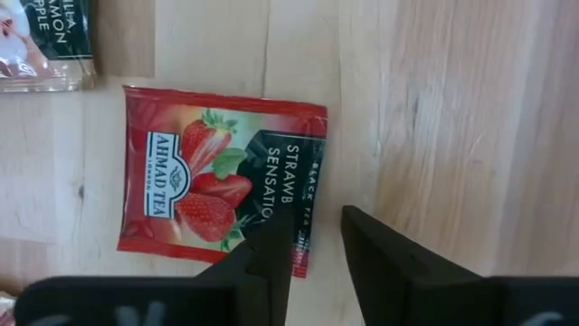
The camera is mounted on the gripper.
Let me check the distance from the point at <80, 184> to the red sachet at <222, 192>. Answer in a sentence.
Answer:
A straight line from the point at <80, 184> to the red sachet at <222, 192> would be 61 millimetres long.
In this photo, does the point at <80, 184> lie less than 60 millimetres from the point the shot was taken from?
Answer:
No.
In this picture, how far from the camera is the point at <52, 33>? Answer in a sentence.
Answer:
From where the picture was taken, the point at <52, 33> is about 106 millimetres away.
